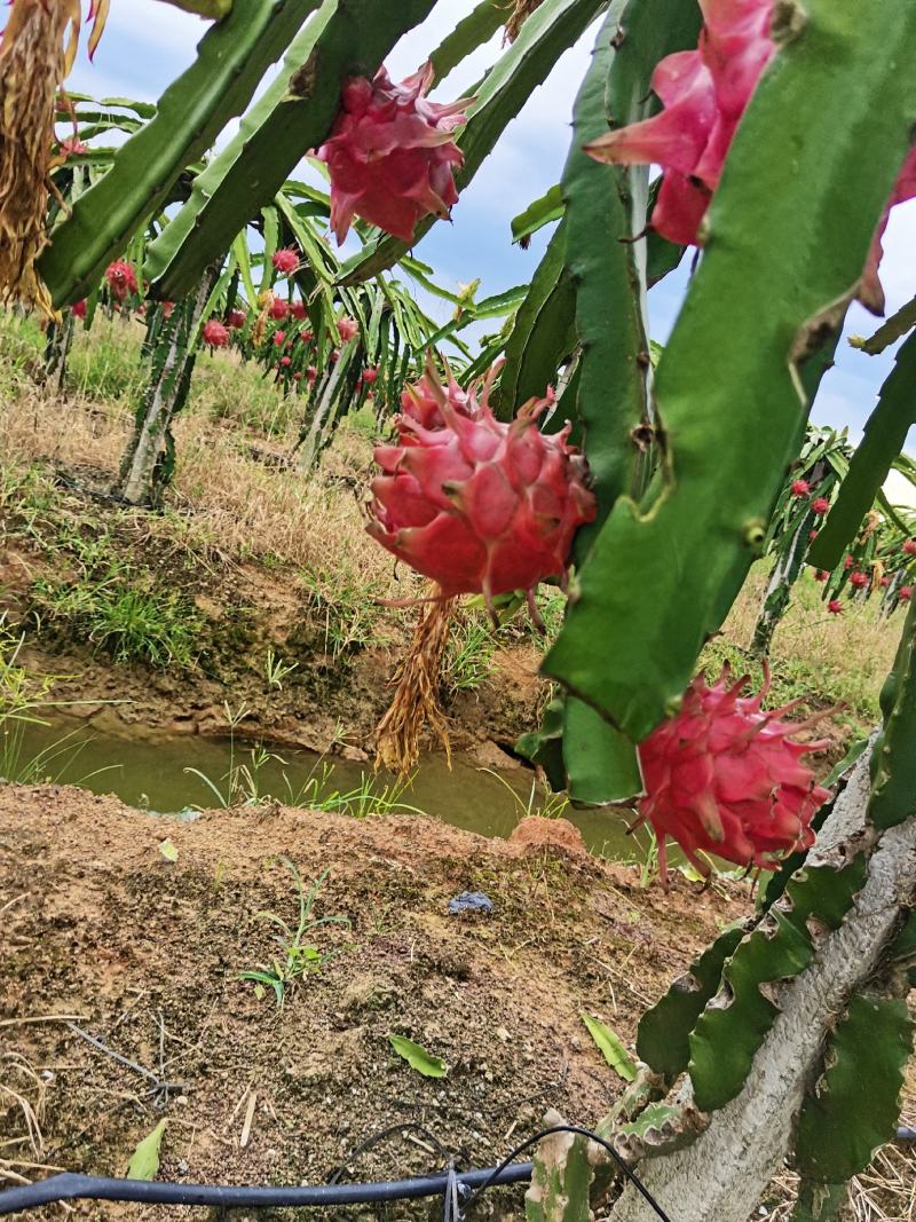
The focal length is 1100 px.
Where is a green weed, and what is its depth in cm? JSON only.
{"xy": [121, 616], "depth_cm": 227.0}
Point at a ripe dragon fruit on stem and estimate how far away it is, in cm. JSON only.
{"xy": [478, 493], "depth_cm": 49.6}
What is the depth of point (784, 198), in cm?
44.3
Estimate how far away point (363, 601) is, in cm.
264.0
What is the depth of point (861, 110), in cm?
45.1
